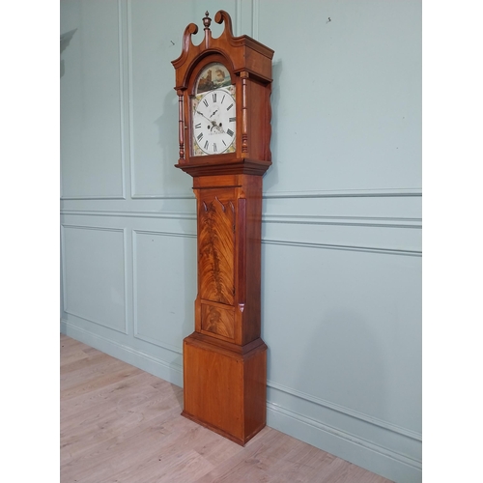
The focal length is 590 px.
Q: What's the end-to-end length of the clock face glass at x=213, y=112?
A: 0.46m
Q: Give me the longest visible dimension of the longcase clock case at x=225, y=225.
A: 2.18m
